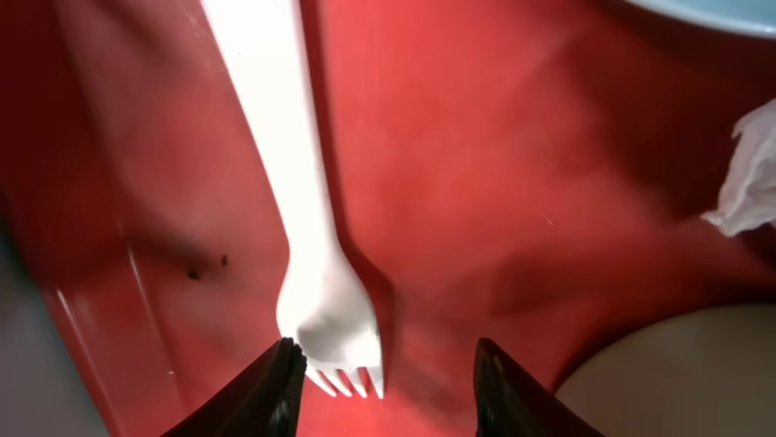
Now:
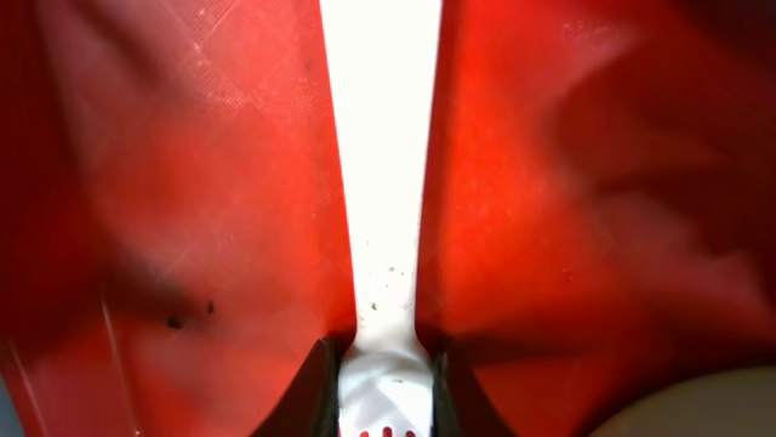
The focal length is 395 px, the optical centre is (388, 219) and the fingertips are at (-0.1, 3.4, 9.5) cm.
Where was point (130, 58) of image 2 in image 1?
[134, 34]
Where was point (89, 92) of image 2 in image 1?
[102, 67]
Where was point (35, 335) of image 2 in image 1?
[80, 288]
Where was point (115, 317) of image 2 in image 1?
[144, 273]
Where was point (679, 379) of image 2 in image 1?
[658, 317]
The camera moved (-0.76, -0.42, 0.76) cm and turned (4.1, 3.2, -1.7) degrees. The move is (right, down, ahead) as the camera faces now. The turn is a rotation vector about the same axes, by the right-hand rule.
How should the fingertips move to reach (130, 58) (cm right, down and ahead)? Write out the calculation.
Match in image 1: (134, 34)
Lens distortion: small
With the camera's turn undone = (134, 34) rotated by (-4.1, -3.2, 1.7) degrees = (116, 54)
Shift in x = 116 - 130 = -14 px
Pixels from centre = 116 - 388 = -272 px
Depth = (focal length * move right - pixels from centre * move ahead) / shift = (395 * (-0.76) - (-272) * 0.76) / (-14) = (-300.2 - (-206.72)) / (-14) = -93.48 / (-14) = 6.7 cm
Right of the camera = (x - centre x) * depth / focal length = (130 - 388) * 6.7 / 395 = -4.4 cm
Down from the camera = (y - centre y) * depth / focal length = (58 - 219) * 6.7 / 395 = -2.7 cm
Offset = (right, down, depth) - fingertips = (-4.4, -2.7, 6.7) - (-0.1, 3.4, 9.5) = (-4.3, -6.1, -2.8) cm
If I closed now, would that point be between the fingertips? no
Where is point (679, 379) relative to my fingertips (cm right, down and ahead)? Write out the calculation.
Match in image 1: (658, 317)
Lens distortion: small
With the camera's turn undone = (658, 317) rotated by (-4.1, -3.2, 1.7) degrees = (629, 351)
Shift in x = 629 - 679 = -50 px
Pixels from centre = 629 - 388 = 241 px
Depth = (focal length * move right - pixels from centre * move ahead) / shift = (395 * (-0.76) - 241 * 0.76) / (-50) = (-300.2 - 183.16) / (-50) = -483.36 / (-50) = 9.7 cm
Right of the camera = (x - centre x) * depth / focal length = (679 - 388) * 9.7 / 395 = 7.1 cm
Down from the camera = (y - centre y) * depth / focal length = (379 - 219) * 9.7 / 395 = 3.9 cm
Offset = (right, down, depth) - fingertips = (7.1, 3.9, 9.7) - (-0.1, 3.4, 9.5) = (7.2, 0.5, 0.2) cm
If I closed now, would that point be between the fingertips? no
